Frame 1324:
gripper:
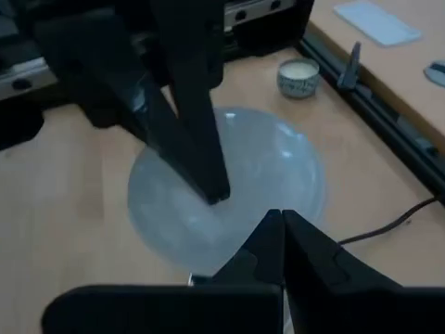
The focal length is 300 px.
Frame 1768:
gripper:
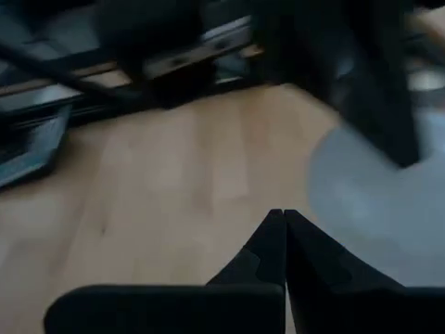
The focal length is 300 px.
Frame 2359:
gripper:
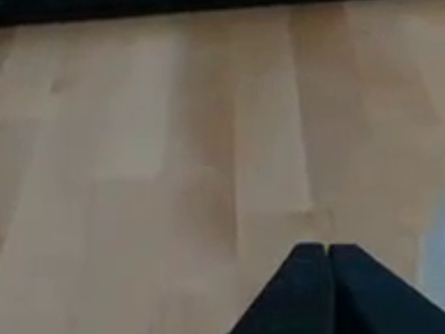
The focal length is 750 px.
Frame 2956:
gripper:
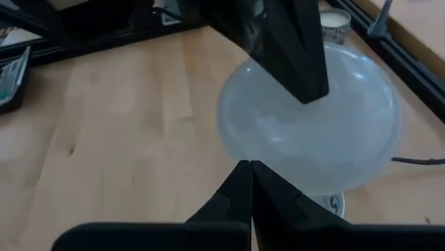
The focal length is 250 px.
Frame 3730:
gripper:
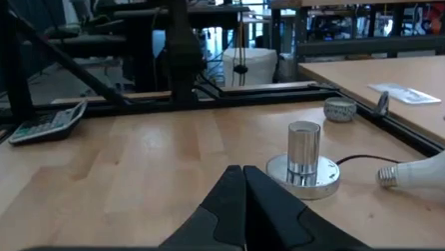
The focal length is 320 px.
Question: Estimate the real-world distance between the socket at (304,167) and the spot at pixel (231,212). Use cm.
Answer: 36.6cm.

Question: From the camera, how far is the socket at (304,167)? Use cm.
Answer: 42.1cm.

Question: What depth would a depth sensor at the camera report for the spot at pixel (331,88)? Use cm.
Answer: 80.1cm.

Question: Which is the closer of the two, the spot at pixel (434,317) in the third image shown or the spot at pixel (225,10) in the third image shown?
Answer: The spot at pixel (434,317) in the third image shown.

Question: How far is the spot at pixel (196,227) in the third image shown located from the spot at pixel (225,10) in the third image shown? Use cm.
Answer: 22.7cm.

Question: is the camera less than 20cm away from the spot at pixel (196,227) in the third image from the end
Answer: No.

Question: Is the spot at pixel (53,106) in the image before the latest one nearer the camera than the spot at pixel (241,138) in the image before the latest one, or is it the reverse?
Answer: The spot at pixel (241,138) in the image before the latest one.

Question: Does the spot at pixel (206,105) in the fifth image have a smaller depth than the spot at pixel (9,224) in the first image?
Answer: No.

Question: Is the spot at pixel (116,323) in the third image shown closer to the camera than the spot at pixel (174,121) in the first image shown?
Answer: No.

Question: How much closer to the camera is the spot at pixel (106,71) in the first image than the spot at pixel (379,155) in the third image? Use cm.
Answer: 32.8cm.

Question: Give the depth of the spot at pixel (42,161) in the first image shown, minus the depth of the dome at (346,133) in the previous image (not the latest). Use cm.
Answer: 29.8cm.

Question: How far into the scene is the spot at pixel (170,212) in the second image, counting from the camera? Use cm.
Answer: 36.1cm.

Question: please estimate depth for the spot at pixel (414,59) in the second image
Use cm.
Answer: 44.6cm.

